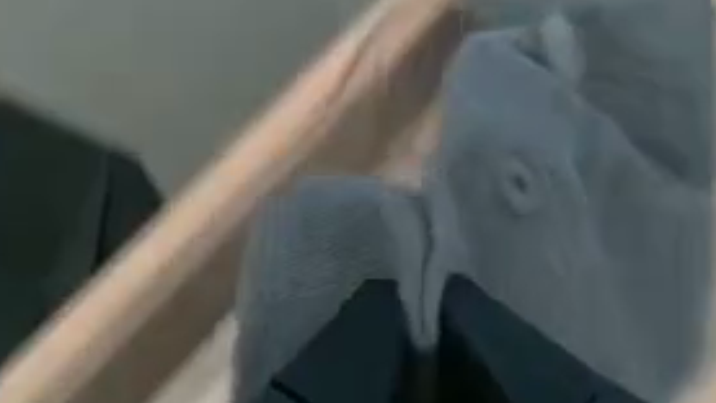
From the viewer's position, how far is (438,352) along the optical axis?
9.4cm

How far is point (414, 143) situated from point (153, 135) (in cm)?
92.7

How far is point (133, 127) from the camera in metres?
1.216

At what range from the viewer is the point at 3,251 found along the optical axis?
0.681 meters

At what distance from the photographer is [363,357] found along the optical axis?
0.081 m

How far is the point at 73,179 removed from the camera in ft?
2.308

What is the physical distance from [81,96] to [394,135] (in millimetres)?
982

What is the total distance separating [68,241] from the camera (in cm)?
68.6

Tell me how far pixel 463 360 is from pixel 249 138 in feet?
0.841

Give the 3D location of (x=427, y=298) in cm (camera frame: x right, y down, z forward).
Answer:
(0.8, 1.2, 10.3)

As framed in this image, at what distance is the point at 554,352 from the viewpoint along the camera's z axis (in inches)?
3.24

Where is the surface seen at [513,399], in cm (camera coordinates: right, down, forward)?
(1.3, 1.7, 7.2)

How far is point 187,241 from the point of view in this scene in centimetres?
31.2

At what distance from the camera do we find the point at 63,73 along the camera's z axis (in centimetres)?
123.6

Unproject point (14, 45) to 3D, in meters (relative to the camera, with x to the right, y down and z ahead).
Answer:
(-0.518, -0.236, 1.243)
